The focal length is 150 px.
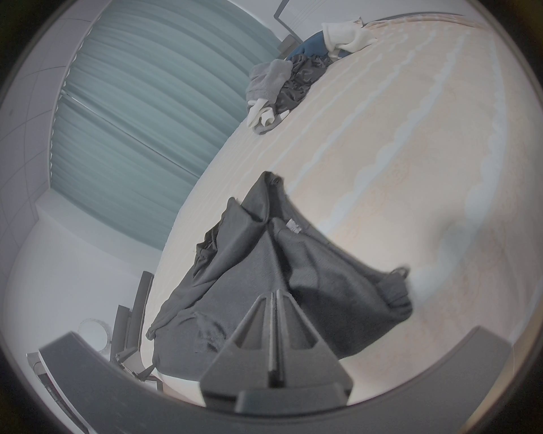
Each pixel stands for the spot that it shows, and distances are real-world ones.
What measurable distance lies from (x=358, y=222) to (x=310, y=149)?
0.401ft

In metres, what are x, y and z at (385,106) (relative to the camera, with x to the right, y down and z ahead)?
(0.123, -0.120, 0.109)

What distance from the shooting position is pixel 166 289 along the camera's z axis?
1.487 ft

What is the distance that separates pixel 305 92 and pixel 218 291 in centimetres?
45.3

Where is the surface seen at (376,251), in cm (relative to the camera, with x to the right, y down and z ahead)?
(6.4, 2.0, 7.6)

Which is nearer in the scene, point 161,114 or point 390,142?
point 390,142

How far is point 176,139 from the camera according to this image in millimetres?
1300

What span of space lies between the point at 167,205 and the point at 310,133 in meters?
2.157

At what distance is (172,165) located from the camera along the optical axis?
57.50 inches

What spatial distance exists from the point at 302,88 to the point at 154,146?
69.26 inches

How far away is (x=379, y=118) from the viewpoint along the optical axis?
0.110 meters

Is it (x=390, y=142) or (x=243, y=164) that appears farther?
(x=243, y=164)

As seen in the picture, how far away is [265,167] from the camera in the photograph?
24.6 cm

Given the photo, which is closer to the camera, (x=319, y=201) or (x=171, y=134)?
(x=319, y=201)

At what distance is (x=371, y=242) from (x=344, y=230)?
0.85 inches

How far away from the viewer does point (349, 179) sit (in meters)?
0.114

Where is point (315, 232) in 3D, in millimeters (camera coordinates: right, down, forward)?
(36, 13, 116)

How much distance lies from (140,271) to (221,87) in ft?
8.792

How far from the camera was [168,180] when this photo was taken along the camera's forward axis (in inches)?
61.08

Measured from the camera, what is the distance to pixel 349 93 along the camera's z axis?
0.545 feet

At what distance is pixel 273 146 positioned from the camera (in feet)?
0.883

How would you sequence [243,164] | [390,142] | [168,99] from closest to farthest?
[390,142] → [243,164] → [168,99]

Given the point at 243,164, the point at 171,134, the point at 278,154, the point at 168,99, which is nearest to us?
the point at 278,154
